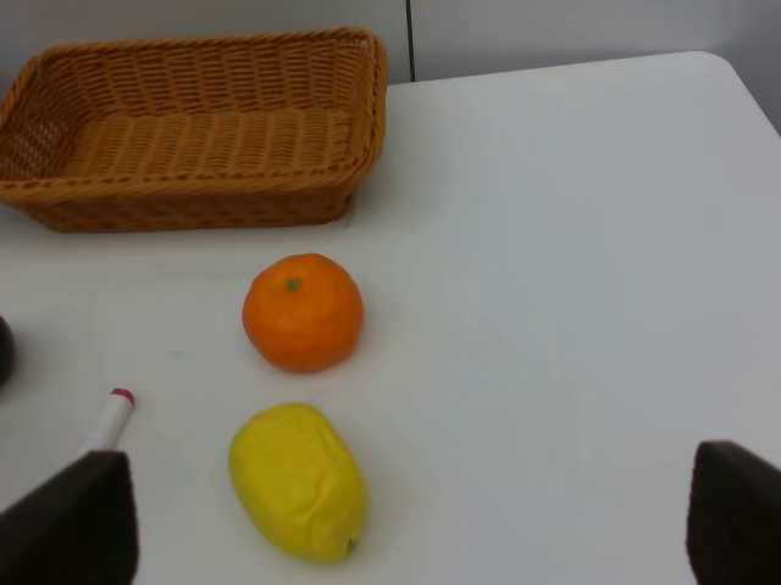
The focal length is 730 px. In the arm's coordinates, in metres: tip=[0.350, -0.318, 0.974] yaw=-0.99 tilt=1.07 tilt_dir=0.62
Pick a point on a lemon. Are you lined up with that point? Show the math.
Lemon: pixel (299, 484)
Going straight down, the gripper lands: below the image
Error right in the image ≈ -0.063 m
Error up in the image ≈ 0.097 m
Image right, in the arm's axes = (cos(yaw), sin(yaw)) = (cos(-0.99), sin(-0.99)) = (0.549, -0.836)
Image up, in the arm's axes = (-sin(yaw), cos(yaw)) = (0.836, 0.549)
Move = error right × image right + error up × image up = -0.063 × (0.549, -0.836) + 0.097 × (0.836, 0.549) = (0.047, 0.106) m
Target = tip + move = (0.350, -0.318) + (0.047, 0.106) = (0.397, -0.212) m
Distance to move = √(0.047² + 0.106²) = 0.116 m
Lined up (within 0.02 m)? 0.116 ≥ 0.02, so no
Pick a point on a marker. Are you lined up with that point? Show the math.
Marker: pixel (104, 438)
Going straight down, the gripper lands: below the image
Error right in the image ≈ -0.187 m
Error up in the image ≈ 0.154 m
Image right, in the arm's axes = (cos(yaw), sin(yaw)) = (cos(-0.99), sin(-0.99)) = (0.549, -0.836)
Image up, in the arm's axes = (-sin(yaw), cos(yaw)) = (0.836, 0.549)
Move = error right × image right + error up × image up = -0.187 × (0.549, -0.836) + 0.154 × (0.836, 0.549) = (0.026, 0.241) m
Target = tip + move = (0.350, -0.318) + (0.026, 0.241) = (0.376, -0.077) m
Distance to move = √(0.026² + 0.241²) = 0.242 m
Lined up (within 0.02 m)? 0.242 ≥ 0.02, so no
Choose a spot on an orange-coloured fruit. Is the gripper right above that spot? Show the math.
Orange-coloured fruit: pixel (302, 317)
Going straight down, the gripper lands: below the image
Error right in the image ≈ -0.070 m
Error up in the image ≈ 0.201 m
Image right, in the arm's axes = (cos(yaw), sin(yaw)) = (cos(-0.99), sin(-0.99)) = (0.549, -0.836)
Image up, in the arm's axes = (-sin(yaw), cos(yaw)) = (0.836, 0.549)
Move = error right × image right + error up × image up = -0.070 × (0.549, -0.836) + 0.201 × (0.836, 0.549) = (0.130, 0.169) m
Target = tip + move = (0.350, -0.318) + (0.130, 0.169) = (0.480, -0.149) m
Distance to move = √(0.130² + 0.169²) = 0.213 m
Lined up (within 0.02 m)? 0.213 ≥ 0.02, so no
